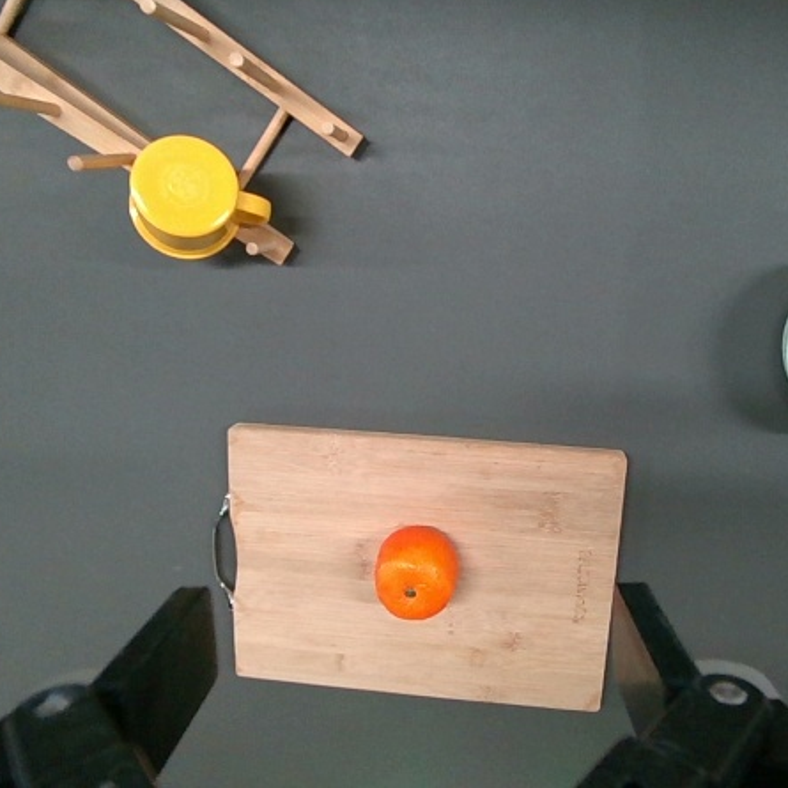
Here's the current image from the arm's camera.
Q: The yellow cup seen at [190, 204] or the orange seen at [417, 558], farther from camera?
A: orange
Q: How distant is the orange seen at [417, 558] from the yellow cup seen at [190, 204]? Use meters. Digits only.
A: 0.304
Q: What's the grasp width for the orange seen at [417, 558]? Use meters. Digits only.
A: 0.065
